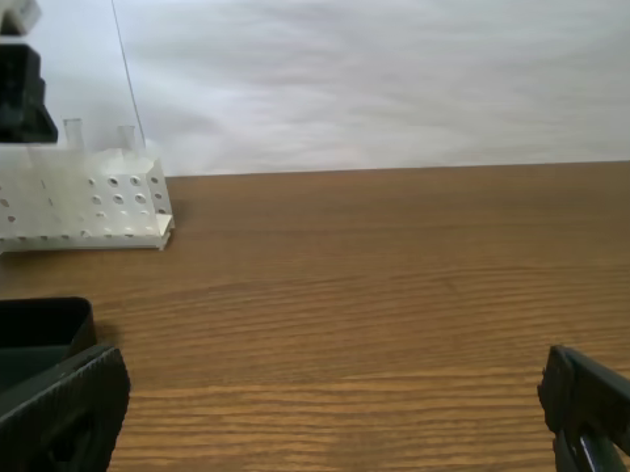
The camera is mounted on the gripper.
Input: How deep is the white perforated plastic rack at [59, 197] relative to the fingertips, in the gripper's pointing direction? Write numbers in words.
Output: twenty-nine centimetres
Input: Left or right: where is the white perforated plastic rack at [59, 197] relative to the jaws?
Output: left
